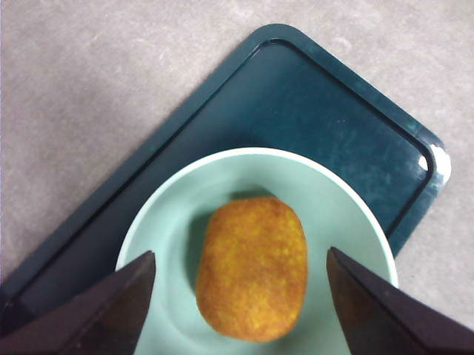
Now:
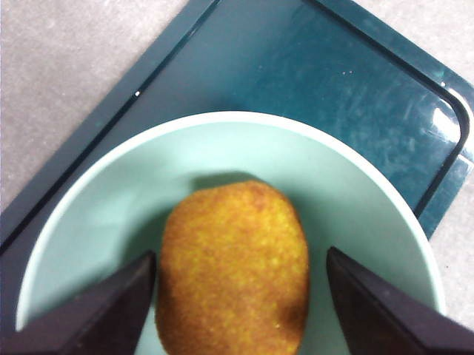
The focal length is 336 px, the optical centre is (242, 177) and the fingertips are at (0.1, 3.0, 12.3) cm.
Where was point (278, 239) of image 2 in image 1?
[288, 236]
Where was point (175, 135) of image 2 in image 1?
[221, 162]
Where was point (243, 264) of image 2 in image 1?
[265, 251]
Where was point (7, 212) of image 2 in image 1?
[79, 210]
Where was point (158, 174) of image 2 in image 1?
[205, 188]
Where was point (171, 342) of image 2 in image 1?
[209, 304]
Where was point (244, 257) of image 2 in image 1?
[266, 246]
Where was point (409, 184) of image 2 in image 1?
[385, 209]
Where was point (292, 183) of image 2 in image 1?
[298, 198]
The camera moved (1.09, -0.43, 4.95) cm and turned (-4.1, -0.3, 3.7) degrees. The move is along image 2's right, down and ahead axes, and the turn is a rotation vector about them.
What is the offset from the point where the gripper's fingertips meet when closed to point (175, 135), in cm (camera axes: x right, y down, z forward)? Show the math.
In image 1: (221, 162)
Lens distortion: small
Without the rotation = (221, 162) rotated by (4.1, 0.3, -3.7) degrees = (221, 139)
Parallax in x = 221 - 175 = 46 px
Pixels from centre = 221 - 242 = -21 px
Depth = (focal length × move right - pixels from centre × move ahead) / parallax = (336 × 1.09 - (-21) × 4.95) / 46 = (366.24 - (-103.95)) / 46 = 470.19 / 46 = 10.2 cm
Right of the camera = (x - centre x) × depth / focal length = (175 - 242) × 10.2 / 336 = -2.0 cm
Down from the camera = (y - centre y) × depth / focal length = (135 - 177) × 10.2 / 336 = -1.3 cm
From the fingertips = (right, down, depth) - fingertips = (-2.0, -1.3, 10.2) - (0.1, 3.0, 12.3) = (-2.1, -4.3, -2.1) cm
Would the fingertips close on that exact spot? no
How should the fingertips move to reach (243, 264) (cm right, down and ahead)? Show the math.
In image 1: (265, 251)
Lens distortion: small
Without the rotation = (265, 251) rotated by (4.1, 0.3, -3.7) degrees = (270, 225)
Parallax in y = 225 - 264 = -39 px
Pixels from centre = 225 - 177 = 48 px
Depth = (focal length × move down - pixels from centre × move ahead) / parallax = (336 × (-0.43) - 48 × 4.95) / (-39) = (-144.48 - 237.6) / (-39) = -382.08 / (-39) = 9.8 cm
Right of the camera = (x - centre x) × depth / focal length = (243 - 242) × 9.8 / 336 = 0.0 cm
Down from the camera = (y - centre y) × depth / focal length = (264 - 177) × 9.8 / 336 = 2.5 cm
From the fingertips = (right, down, depth) - fingertips = (0.0, 2.5, 9.8) - (0.1, 3.0, 12.3) = (-0.1, -0.5, -2.5) cm
Would the fingertips close on that exact spot? maybe
